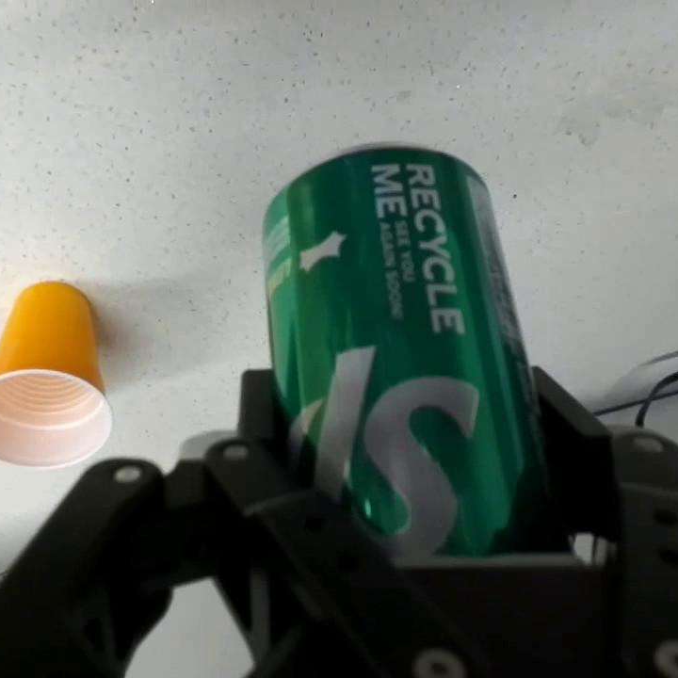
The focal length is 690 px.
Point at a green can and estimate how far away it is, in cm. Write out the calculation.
Pixel: (403, 282)
Edges: (278, 390), (521, 337)
Size in the image = √((521 − 278)² + (390 − 337)²) = 249 px
Real size ≈ 5.1 cm
Distance = focal length × real size ÷ size in the image = 690 × 5.1 ÷ 249 = 14.1 cm
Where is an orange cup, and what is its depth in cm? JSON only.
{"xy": [46, 325], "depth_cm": 46.2}
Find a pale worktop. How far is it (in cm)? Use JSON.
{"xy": [185, 188], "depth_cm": 48.4}
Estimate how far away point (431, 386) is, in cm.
12.7
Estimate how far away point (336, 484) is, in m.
0.125
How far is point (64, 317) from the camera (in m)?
0.480
